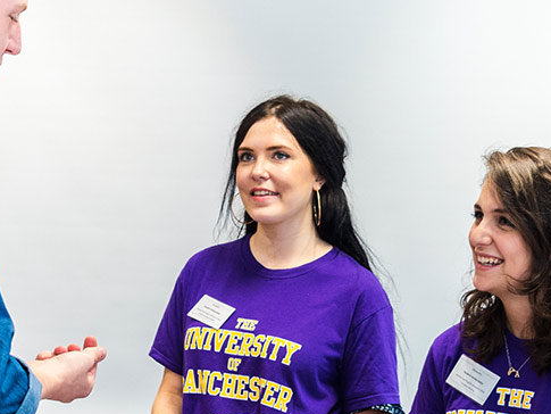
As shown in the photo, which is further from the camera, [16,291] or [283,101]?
[16,291]

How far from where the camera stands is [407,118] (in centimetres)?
303

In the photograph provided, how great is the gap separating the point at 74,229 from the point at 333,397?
145 cm

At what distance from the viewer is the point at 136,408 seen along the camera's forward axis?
123 inches

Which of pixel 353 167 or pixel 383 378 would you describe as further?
pixel 353 167

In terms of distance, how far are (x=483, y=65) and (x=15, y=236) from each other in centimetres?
159

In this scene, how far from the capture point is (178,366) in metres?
2.10

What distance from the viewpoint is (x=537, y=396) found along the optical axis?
166 centimetres

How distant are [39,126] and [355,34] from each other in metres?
1.06

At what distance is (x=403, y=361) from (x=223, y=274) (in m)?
1.14

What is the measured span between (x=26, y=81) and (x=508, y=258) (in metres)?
1.91

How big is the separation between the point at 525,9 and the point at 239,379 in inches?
64.4

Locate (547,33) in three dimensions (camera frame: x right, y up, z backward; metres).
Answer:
(0.81, 0.52, -2.98)

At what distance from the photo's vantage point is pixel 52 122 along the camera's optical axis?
3.11 m

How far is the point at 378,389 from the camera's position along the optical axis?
1.88 m

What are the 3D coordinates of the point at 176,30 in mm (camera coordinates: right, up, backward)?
(-318, 565, -3075)

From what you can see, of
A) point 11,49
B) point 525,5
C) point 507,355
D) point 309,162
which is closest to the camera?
point 11,49

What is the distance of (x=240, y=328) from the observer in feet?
6.42

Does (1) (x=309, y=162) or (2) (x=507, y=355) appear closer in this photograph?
(2) (x=507, y=355)

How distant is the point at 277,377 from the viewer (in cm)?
190

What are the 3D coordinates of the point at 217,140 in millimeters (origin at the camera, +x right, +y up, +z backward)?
(-188, 213, -3093)

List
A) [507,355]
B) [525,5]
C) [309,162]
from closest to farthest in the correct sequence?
[507,355] → [309,162] → [525,5]

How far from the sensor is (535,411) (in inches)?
65.2
